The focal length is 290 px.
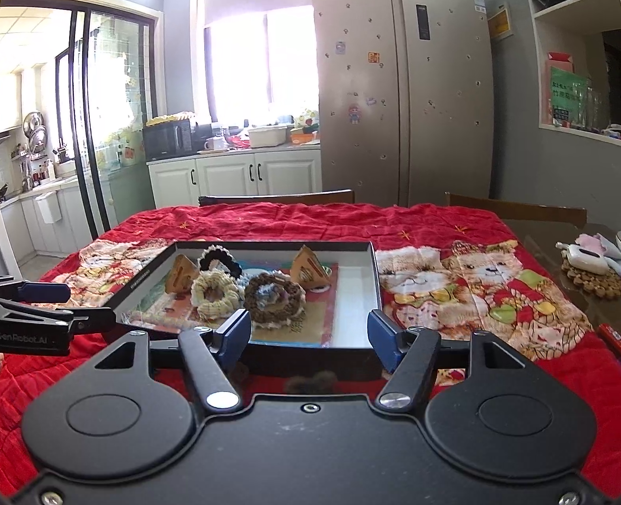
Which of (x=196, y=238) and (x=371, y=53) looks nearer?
(x=196, y=238)

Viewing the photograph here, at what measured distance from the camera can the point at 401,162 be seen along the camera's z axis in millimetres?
1370

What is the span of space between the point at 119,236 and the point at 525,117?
161.0 cm

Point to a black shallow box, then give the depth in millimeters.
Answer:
[375, 287], 332 millimeters

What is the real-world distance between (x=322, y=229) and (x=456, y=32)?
52.96 inches

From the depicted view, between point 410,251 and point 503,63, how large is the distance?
1411 millimetres

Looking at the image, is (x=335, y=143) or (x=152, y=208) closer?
(x=335, y=143)

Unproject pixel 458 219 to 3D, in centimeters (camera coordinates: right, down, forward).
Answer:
(31.2, -6.8, 56.5)

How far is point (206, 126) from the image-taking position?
1.99 m

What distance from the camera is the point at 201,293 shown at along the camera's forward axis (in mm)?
345

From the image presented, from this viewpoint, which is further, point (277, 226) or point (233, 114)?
point (233, 114)

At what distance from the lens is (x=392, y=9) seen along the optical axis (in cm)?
102.7

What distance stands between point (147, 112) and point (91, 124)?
0.66 metres

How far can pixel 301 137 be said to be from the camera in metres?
1.89

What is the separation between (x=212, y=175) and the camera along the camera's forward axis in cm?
191.8

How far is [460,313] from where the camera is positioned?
312mm

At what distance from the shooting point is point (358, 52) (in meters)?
1.16

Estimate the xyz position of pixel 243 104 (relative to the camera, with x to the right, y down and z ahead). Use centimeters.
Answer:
(-54.4, -118.7, 212.1)

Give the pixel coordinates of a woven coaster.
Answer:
[593, 279]

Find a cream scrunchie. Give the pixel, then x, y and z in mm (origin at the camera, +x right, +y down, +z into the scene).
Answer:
(213, 293), at (-124, 53, 363)

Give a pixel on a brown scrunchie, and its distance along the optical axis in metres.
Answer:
(275,297), 0.352 metres
